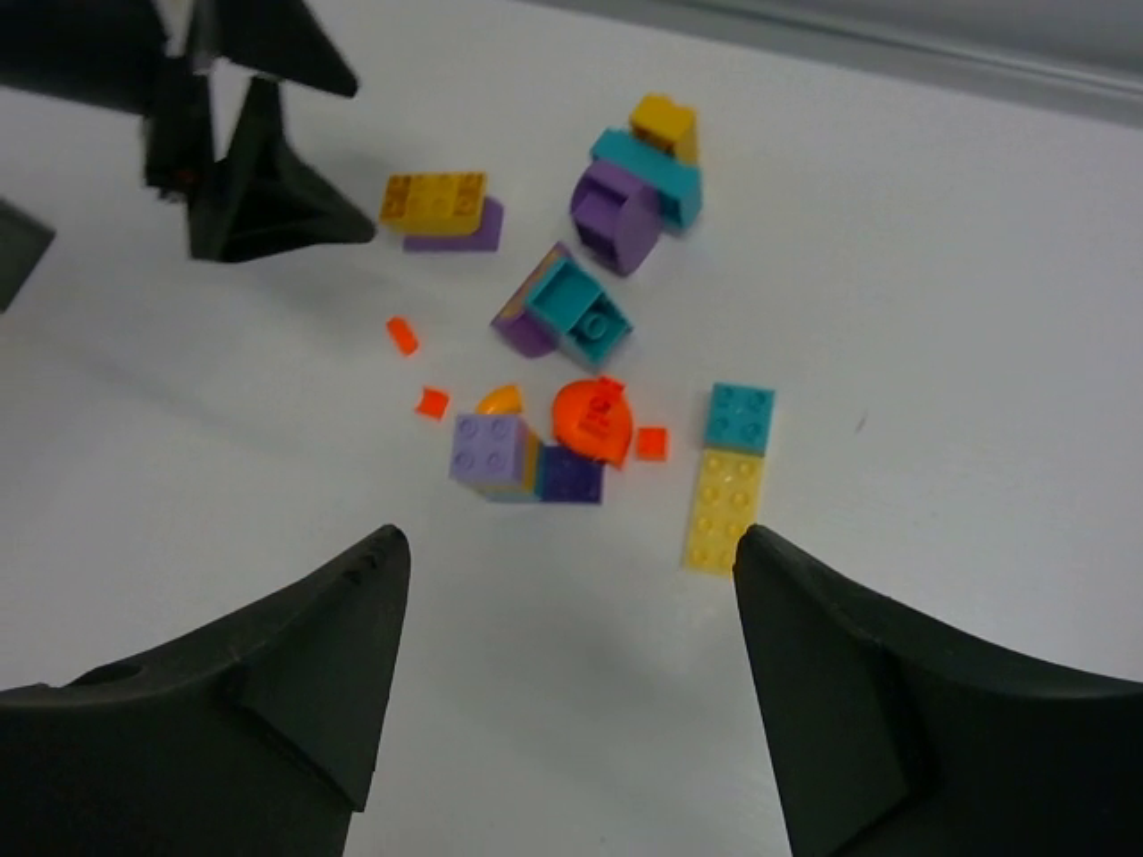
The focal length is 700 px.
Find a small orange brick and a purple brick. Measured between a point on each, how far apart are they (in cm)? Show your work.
Small orange brick: at (652, 438), depth ≈ 37.7 cm
Purple brick: at (617, 218), depth ≈ 37.5 cm
Gap across the image ≈ 11.9 cm
Depth gap = 37.7 - 37.5 = 0.2 cm
Distance = sqrt(gap across the image^2 + depth gap^2) = sqrt(11.9^2 + 0.2^2) = 11.9 cm
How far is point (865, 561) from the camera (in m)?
0.349
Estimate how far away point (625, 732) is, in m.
0.350
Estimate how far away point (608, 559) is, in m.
0.375
